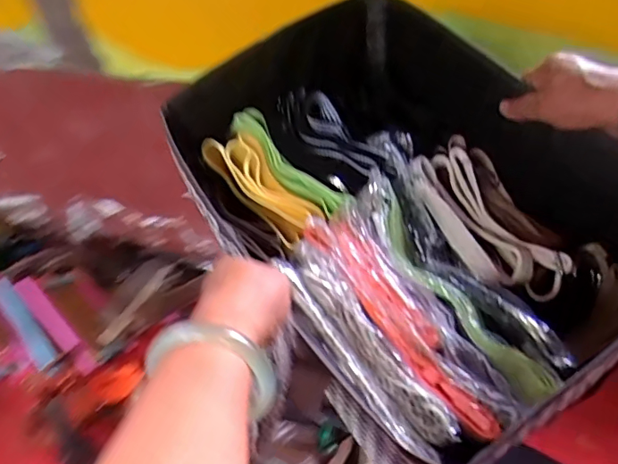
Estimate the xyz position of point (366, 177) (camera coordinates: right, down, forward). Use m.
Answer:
(0.060, -0.057, 0.522)

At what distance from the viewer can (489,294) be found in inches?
16.29

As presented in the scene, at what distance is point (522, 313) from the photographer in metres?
0.39

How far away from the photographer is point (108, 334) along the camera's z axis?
1.04 meters

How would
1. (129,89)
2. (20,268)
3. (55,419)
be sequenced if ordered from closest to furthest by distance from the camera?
(55,419) < (129,89) < (20,268)

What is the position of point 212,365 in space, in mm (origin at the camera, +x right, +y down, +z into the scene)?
(-50, 70, 264)

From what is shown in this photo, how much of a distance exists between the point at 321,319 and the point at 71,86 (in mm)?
965

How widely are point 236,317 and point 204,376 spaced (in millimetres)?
48

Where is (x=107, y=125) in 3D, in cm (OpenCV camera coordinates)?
(-46.0, -24.4, 114.8)

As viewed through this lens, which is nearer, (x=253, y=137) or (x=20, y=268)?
(x=253, y=137)

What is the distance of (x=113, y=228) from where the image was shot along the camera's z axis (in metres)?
1.32

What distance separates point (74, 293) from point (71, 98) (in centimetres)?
43.7

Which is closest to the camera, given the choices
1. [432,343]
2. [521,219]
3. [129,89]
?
[432,343]

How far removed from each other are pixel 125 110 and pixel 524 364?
0.99m

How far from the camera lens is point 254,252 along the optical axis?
0.48 metres

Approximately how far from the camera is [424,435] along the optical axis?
38.8cm

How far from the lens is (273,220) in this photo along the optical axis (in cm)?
50.1

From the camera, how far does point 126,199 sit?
1.28 meters

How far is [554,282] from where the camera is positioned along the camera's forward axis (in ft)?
1.48

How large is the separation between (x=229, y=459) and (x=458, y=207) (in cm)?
35.7

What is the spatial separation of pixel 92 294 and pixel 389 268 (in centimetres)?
86.0

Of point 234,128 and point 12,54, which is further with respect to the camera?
point 12,54

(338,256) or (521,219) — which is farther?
(521,219)
